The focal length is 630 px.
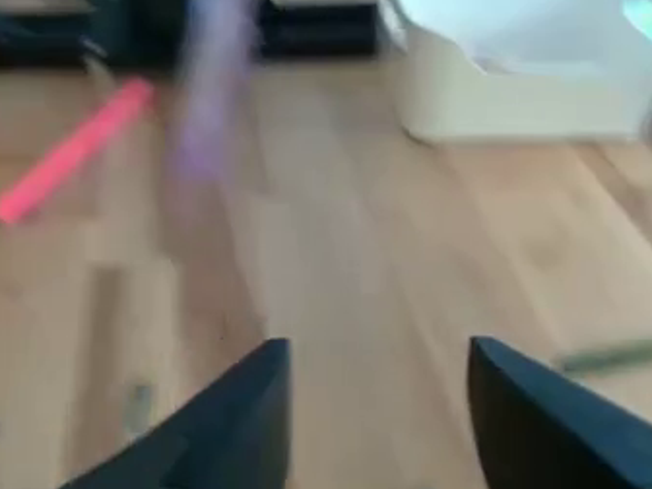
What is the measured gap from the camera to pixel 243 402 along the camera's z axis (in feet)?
0.255

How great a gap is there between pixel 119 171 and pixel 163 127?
0.179 feet

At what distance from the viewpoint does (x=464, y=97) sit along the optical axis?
39.8 cm

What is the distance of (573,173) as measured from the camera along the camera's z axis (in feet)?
1.329

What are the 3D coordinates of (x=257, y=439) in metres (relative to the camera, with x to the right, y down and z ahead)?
(-0.008, 0.023, 0.074)

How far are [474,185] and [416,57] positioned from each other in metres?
0.087

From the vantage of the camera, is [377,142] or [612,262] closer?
[612,262]

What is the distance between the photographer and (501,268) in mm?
336

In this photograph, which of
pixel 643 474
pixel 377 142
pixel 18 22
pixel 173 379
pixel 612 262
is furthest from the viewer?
pixel 18 22

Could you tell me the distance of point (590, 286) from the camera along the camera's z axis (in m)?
0.330

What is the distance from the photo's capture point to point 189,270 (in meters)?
0.324

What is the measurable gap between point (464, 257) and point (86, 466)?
0.695ft

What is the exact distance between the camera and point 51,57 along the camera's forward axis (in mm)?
466

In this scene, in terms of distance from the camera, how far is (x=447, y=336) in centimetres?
30.0

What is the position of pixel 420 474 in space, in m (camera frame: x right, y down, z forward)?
(0.037, 0.091, 0.246)

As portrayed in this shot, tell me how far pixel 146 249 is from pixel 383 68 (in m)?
0.241

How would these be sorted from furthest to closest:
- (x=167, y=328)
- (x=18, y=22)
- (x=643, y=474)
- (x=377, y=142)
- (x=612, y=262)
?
(x=18, y=22), (x=377, y=142), (x=612, y=262), (x=167, y=328), (x=643, y=474)

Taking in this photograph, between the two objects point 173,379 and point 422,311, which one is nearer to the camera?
point 173,379

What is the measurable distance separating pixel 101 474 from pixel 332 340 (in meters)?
0.236

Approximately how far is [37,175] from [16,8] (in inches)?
8.55

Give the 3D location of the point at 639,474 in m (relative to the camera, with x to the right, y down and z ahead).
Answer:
(0.031, 0.023, 0.061)

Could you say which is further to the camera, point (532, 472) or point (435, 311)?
point (435, 311)

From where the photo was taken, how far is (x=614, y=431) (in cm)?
7.1
